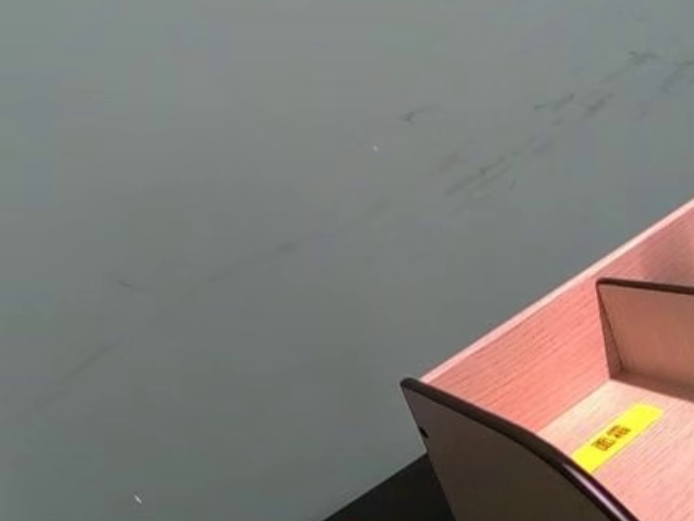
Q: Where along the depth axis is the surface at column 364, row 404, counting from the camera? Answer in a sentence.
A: The surface at column 364, row 404 sits about 441 millimetres away.
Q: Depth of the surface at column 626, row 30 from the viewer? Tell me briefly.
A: 452 millimetres from the camera.
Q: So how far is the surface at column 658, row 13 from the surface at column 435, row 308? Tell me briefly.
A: approx 263 millimetres
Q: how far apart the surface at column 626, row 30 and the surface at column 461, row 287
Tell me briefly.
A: Around 214 millimetres, point to point.
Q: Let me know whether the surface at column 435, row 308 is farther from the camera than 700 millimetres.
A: no
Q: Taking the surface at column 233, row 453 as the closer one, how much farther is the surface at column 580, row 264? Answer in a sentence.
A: The gap is 65 millimetres.
